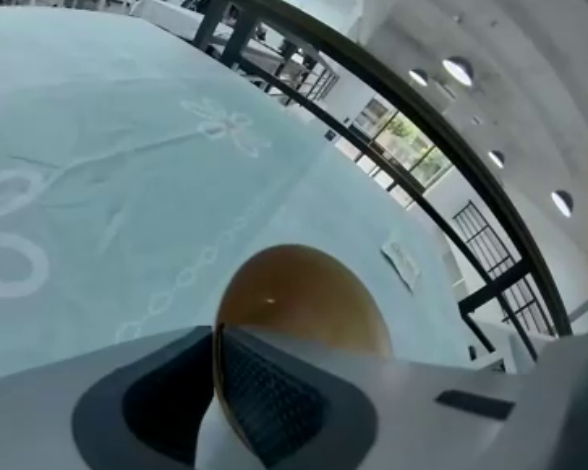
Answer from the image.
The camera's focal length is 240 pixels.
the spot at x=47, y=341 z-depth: 73 mm
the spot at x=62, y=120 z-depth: 139 mm
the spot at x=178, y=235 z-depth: 165 mm
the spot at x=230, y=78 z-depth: 517 mm
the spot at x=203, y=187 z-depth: 216 mm
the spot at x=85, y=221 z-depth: 117 mm
